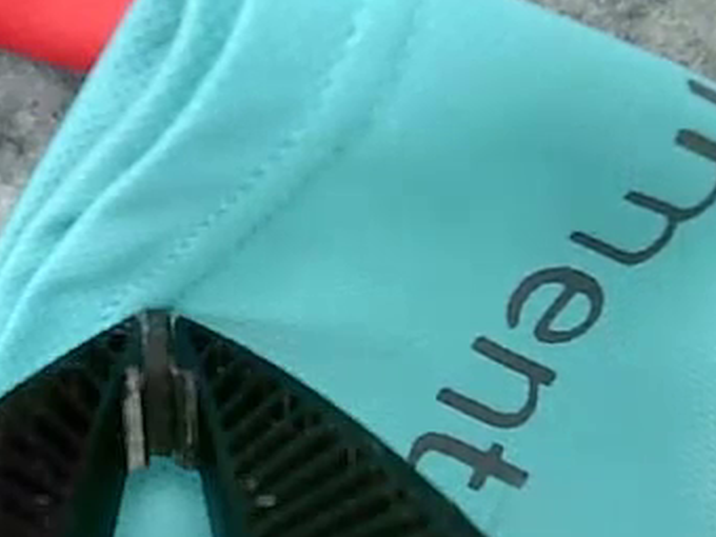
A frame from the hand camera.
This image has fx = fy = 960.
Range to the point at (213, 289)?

12.8 cm

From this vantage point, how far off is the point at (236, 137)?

11.6 cm

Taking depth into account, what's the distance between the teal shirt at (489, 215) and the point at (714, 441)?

4.5 cm

